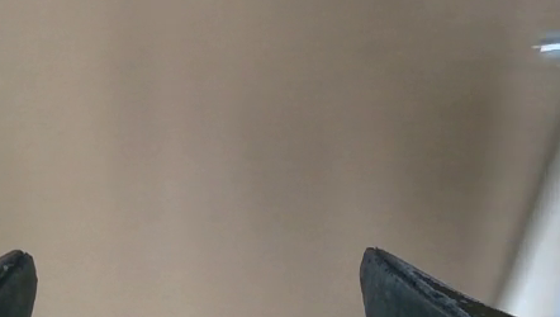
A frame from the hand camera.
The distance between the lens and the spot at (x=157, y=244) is 0.265 meters.
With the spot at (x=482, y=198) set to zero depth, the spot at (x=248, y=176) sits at 0.032 meters.
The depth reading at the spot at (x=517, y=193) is 0.208 meters.
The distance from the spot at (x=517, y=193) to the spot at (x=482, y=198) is 0.012 meters.
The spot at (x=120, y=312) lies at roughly 0.278 meters from the camera.
